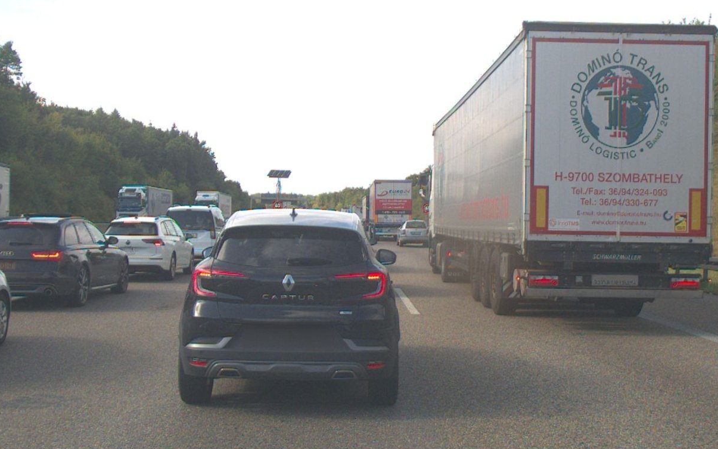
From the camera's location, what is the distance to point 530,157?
498 inches

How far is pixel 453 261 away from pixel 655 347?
11.6 m

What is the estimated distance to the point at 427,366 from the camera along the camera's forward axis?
32.9ft

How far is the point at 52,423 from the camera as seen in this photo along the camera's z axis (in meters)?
6.93

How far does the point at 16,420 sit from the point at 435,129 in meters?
19.8

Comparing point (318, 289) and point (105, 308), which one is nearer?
point (318, 289)

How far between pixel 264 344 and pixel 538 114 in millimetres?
6580

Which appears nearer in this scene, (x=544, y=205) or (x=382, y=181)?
(x=544, y=205)

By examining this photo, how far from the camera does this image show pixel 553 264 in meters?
13.4

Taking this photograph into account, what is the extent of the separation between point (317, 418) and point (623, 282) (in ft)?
22.8

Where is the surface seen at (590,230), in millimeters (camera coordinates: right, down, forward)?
(3047, 73, 12652)

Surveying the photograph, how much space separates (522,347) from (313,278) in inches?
203

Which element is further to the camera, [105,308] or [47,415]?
[105,308]

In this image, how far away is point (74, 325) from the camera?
13.3m

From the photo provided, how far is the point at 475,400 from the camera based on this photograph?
8.17 metres

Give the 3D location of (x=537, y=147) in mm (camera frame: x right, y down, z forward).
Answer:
(2362, -970, 12670)

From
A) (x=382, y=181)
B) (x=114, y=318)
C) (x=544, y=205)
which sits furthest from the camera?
(x=382, y=181)

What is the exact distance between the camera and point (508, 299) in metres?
15.2

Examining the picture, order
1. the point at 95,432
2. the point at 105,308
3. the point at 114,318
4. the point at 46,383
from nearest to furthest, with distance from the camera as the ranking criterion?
1. the point at 95,432
2. the point at 46,383
3. the point at 114,318
4. the point at 105,308

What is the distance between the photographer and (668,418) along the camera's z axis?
7534 millimetres

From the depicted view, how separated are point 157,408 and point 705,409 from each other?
14.5ft

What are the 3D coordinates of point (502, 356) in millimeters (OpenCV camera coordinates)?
(1592, 1396, 10670)

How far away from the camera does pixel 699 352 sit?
11.3m
